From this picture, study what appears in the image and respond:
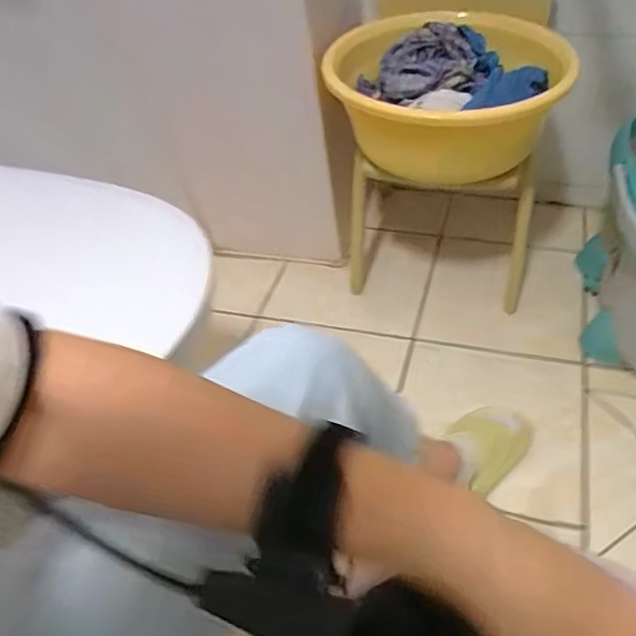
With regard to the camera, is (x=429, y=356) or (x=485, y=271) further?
(x=485, y=271)

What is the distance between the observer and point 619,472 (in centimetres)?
75.7

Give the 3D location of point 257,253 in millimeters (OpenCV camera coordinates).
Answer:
(-115, -133, 1200)

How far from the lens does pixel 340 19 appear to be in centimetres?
110.8

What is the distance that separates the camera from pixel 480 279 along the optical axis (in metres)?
1.10

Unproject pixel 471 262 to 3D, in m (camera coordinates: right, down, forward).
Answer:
(0.337, -0.118, 1.147)

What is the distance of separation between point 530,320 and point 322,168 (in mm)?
479

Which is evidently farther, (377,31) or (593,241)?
(593,241)

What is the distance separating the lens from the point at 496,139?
721 mm

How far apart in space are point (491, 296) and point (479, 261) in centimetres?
11.3

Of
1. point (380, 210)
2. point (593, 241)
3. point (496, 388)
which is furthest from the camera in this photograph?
point (380, 210)

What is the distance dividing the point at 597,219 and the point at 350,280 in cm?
59.1

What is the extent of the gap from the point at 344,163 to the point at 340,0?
1.068 ft

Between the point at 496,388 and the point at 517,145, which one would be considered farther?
the point at 496,388

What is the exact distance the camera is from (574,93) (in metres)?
1.17

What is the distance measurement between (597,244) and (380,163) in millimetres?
504

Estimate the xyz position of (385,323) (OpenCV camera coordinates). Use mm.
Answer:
(152, 13, 1142)

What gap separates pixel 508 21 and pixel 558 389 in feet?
2.01

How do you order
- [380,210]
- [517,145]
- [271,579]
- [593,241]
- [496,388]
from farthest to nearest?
[380,210], [593,241], [496,388], [517,145], [271,579]

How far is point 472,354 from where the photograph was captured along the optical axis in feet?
3.10

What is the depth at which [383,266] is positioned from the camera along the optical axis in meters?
1.17

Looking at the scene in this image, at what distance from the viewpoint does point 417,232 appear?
1196 millimetres

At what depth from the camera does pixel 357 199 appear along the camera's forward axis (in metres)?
1.04
